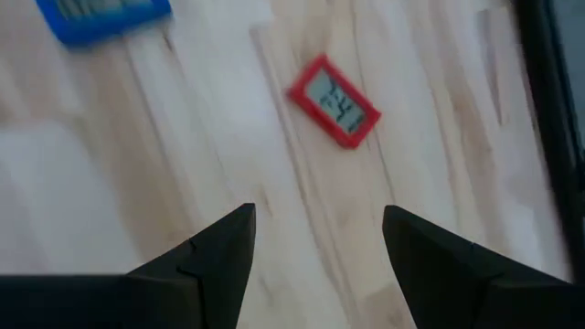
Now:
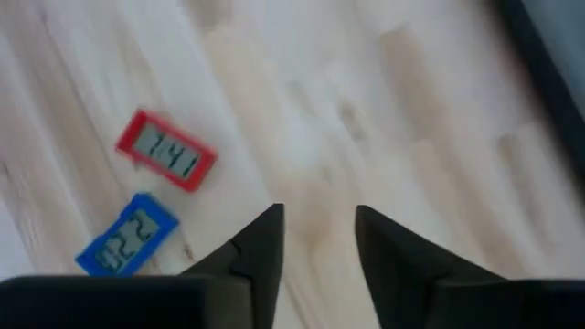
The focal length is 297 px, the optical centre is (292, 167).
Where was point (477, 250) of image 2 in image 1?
[443, 103]
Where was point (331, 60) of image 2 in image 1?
out of view
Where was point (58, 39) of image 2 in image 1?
out of view
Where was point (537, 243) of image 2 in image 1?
[487, 107]
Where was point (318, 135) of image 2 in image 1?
out of view
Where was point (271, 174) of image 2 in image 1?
out of view
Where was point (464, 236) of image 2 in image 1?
[434, 87]
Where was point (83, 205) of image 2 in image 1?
out of view
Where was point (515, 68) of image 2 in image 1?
out of view
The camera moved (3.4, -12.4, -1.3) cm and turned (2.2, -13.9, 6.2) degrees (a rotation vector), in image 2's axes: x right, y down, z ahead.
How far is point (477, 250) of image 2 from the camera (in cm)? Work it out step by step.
Match in image 1: (443, 103)
Lens distortion: small
Corrected for the turn = (443, 103) rotated by (-2.2, 13.9, -6.2) degrees = (537, 82)
Disparity in y = 82 − 250 = -168 px
Pixels from centre = 82 − 167 = -85 px
Depth = (focal length × move down − pixels from centre × move ahead) / disparity = (297 × (-12.4) − (-85) × (-1.3)) / (-168) = (-3682.8 − 110.5) / (-168) = -3793.3 / (-168) = 22.6 cm
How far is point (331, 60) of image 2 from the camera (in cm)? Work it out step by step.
Match in image 1: out of view, so can't triangulate
Depth by eye ≈ 22.5 cm
